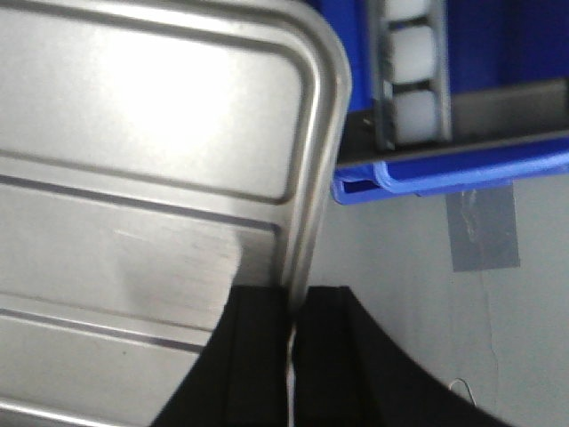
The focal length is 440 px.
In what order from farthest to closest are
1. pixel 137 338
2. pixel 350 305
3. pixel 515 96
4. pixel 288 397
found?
pixel 515 96, pixel 137 338, pixel 350 305, pixel 288 397

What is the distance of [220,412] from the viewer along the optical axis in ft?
0.227

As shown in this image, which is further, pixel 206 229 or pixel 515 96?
pixel 515 96

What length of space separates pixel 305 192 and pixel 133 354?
7.7 centimetres

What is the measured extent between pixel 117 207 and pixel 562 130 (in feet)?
0.908

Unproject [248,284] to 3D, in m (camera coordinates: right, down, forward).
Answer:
(-0.010, 0.025, 0.127)

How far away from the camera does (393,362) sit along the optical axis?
0.078 meters

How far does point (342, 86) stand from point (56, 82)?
0.074 m

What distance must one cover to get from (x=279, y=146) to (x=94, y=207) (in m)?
0.055

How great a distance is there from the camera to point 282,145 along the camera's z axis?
0.116 m

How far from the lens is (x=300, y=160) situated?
0.117m

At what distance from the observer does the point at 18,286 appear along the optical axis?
134 millimetres

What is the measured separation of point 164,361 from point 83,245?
0.045 meters

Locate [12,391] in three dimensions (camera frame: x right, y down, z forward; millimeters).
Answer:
(-92, 66, 149)

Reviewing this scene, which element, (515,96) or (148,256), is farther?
(515,96)

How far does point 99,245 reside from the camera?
12.8 cm

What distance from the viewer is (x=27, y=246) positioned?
0.425ft

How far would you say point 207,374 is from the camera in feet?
0.256

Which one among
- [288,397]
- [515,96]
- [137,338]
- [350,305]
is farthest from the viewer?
[515,96]

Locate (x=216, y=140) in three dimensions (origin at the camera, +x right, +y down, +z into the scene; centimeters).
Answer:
(-1.8, -1.5, 11.8)

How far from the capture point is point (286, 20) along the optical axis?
4.07 inches

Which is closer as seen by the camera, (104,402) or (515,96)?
(104,402)
